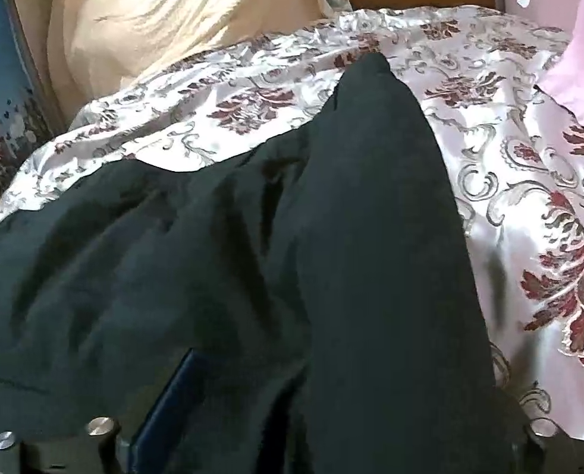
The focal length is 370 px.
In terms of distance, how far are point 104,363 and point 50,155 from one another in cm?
63.7

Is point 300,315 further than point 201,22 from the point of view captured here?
No

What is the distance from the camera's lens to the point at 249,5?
1.140 metres

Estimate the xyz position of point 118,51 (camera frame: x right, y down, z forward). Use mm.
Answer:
(-638, -677, 1101)

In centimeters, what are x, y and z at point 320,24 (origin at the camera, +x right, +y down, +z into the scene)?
(10.0, -86.9, 130.7)

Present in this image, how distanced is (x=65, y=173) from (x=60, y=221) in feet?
1.558

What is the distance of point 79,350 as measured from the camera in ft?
0.512

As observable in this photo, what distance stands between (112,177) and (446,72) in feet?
2.182

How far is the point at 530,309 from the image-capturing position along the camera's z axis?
22.0cm

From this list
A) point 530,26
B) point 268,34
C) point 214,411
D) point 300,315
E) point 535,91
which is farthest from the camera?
point 268,34

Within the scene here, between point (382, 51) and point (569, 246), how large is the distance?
72.7cm

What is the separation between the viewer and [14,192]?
56.4 centimetres

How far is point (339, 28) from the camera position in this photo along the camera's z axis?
121.1cm

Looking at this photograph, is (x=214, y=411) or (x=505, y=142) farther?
(x=505, y=142)

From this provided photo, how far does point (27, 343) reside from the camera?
159mm

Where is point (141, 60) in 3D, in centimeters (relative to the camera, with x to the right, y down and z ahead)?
(-54.8, -63.4, 112.8)

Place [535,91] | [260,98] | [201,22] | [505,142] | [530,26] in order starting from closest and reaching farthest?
[505,142]
[535,91]
[260,98]
[530,26]
[201,22]

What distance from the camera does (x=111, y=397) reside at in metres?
0.138

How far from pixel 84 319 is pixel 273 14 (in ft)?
4.640

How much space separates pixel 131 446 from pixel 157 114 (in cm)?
73.4

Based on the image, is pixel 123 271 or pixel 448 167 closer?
pixel 123 271

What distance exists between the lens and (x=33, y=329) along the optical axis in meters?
0.165

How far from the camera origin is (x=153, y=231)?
0.217m
